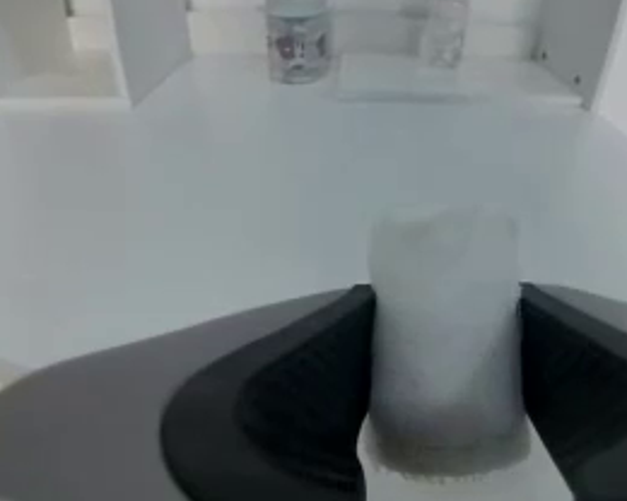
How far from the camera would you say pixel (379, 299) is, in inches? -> The camera is separated from pixel (379, 299) by 3.8in.
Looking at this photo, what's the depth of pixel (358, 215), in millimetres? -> Measured from the camera, pixel (358, 215) is 326mm away.
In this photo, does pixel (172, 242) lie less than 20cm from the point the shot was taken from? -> nope
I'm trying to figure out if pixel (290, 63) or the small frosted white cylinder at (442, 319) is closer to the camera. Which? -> In this photo, of pixel (290, 63) and the small frosted white cylinder at (442, 319), the one closer to the camera is the small frosted white cylinder at (442, 319).
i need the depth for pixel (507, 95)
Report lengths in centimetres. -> The camera sees pixel (507, 95) at a depth of 44.7cm.
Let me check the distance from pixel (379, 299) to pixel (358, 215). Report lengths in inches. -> Measured in 3D, the distance from pixel (379, 299) to pixel (358, 215) is 9.3in.
